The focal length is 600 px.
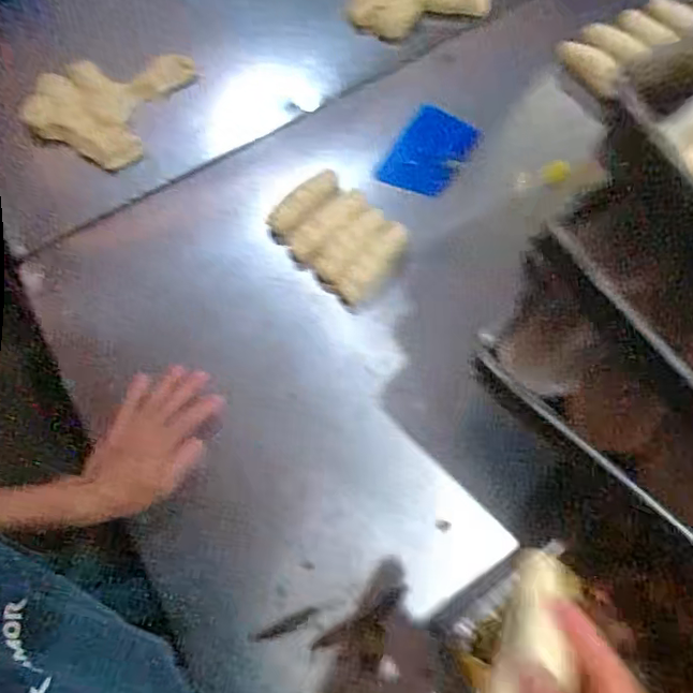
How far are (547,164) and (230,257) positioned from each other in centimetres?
39.7

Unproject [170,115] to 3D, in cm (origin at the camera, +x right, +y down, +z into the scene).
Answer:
(-23.8, -31.2, 80.8)

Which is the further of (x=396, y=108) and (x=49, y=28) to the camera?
(x=49, y=28)

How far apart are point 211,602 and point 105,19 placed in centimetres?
94.5

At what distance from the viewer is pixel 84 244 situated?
75.6 cm

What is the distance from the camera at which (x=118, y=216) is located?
30.17 inches

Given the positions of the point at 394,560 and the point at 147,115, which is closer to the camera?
the point at 394,560

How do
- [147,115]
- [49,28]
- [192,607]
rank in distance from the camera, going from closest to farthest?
[192,607] → [147,115] → [49,28]

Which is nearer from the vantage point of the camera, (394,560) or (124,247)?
(394,560)

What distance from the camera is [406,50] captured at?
0.83m

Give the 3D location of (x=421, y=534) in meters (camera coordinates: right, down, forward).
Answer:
(0.071, 0.179, 0.571)

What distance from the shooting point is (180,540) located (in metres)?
0.57

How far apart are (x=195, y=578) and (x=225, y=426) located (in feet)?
0.49

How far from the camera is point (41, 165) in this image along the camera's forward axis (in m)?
0.78

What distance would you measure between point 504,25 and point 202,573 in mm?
798

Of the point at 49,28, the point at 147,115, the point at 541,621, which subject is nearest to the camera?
the point at 541,621

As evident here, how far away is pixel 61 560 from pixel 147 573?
2.99 inches

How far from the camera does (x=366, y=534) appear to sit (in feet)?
1.89

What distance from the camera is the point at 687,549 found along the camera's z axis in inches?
18.80

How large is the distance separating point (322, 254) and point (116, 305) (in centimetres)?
26.0

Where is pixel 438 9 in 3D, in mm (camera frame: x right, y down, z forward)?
(133, -488, 866)

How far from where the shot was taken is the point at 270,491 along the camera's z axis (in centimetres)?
59.3

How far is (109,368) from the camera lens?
670 millimetres
